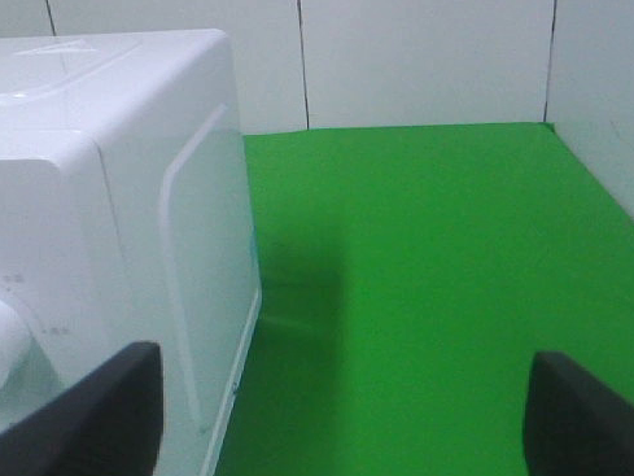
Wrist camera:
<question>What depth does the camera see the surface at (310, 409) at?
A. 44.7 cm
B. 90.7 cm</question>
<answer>A. 44.7 cm</answer>
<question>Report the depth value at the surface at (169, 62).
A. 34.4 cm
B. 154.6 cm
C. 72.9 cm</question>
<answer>A. 34.4 cm</answer>
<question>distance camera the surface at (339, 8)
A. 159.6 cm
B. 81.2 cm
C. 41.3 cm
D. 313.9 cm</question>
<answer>B. 81.2 cm</answer>
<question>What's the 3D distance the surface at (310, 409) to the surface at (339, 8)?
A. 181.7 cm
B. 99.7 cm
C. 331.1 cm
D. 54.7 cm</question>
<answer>D. 54.7 cm</answer>
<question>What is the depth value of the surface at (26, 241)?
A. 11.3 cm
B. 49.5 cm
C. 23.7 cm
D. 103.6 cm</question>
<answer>C. 23.7 cm</answer>
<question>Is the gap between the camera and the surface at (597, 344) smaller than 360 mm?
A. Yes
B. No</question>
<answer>B. No</answer>
